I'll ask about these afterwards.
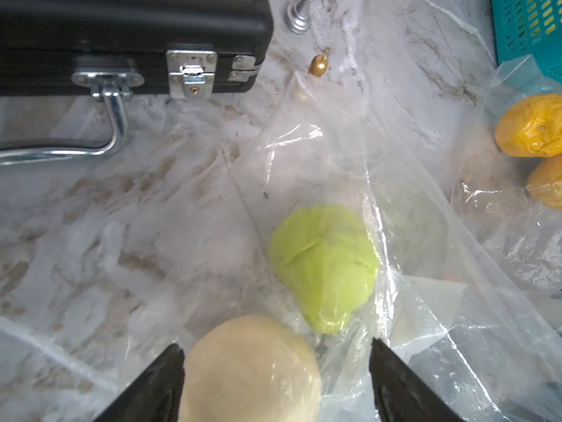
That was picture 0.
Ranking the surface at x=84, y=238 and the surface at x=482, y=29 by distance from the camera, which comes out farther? The surface at x=482, y=29
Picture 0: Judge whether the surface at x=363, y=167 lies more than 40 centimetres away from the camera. Nope
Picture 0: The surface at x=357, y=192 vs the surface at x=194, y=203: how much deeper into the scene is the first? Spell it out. Five centimetres
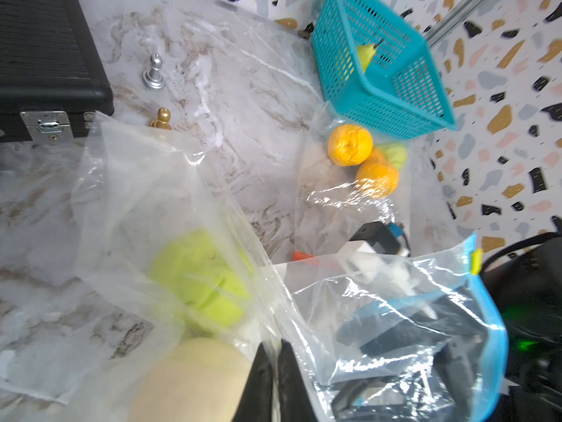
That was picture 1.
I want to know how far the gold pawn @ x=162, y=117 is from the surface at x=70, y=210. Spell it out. Twelve centimetres
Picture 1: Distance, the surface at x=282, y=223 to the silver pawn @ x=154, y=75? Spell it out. Twenty-four centimetres
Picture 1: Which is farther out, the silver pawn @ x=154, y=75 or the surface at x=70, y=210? The silver pawn @ x=154, y=75
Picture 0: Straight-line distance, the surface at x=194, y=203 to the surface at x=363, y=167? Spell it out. Sixteen centimetres
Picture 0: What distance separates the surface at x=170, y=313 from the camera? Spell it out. Fifteen centimetres
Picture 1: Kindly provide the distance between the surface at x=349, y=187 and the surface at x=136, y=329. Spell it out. Thirty-eight centimetres
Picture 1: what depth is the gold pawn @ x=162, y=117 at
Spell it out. Twenty-six centimetres
